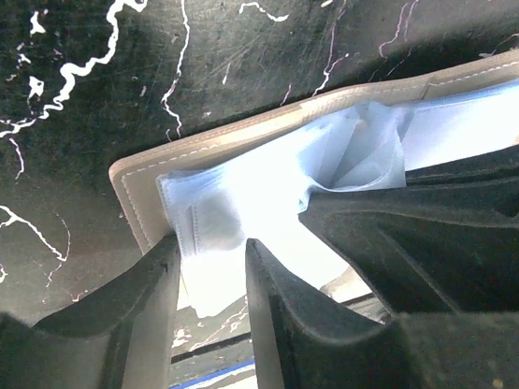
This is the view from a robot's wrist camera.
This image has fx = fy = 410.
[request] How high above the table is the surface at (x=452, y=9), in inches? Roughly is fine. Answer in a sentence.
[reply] It's 0 in up.
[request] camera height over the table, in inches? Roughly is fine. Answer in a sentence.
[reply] It's 3 in up.
